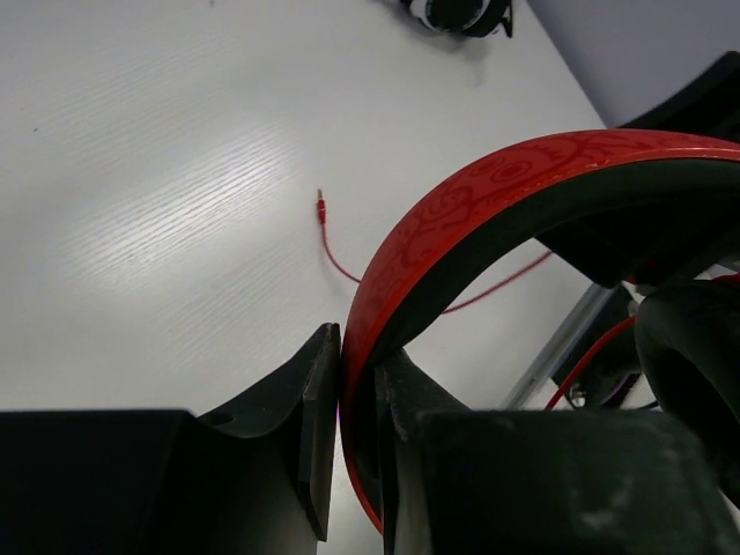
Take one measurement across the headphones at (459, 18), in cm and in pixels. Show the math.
True span ~ 11.4 cm
Opposite edges: (417, 18), (512, 18)
Apparent span = 512 - 417 = 95 px
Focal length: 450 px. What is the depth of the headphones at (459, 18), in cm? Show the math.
Distance from the camera = focal length * true span / apparent span = 450 * 11.4 / 95 = 54.0 cm
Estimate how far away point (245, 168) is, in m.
0.415
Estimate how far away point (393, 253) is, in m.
0.113
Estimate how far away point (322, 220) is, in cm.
43.8
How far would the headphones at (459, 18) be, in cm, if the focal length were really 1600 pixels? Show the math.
Distance from the camera = focal length * true span / apparent span = 1600 * 11.4 / 95 = 192.0 cm
